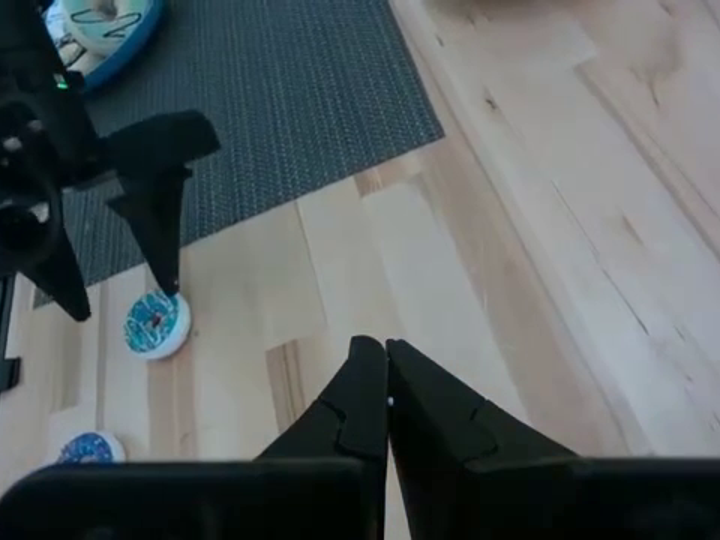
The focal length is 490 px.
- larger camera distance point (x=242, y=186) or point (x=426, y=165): point (x=242, y=186)
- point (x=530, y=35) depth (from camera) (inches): 13.3
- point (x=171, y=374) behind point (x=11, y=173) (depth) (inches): 3.2
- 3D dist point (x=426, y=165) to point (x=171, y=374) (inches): 8.6
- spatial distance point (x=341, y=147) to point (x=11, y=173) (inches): 8.0
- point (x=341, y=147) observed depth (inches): 13.9
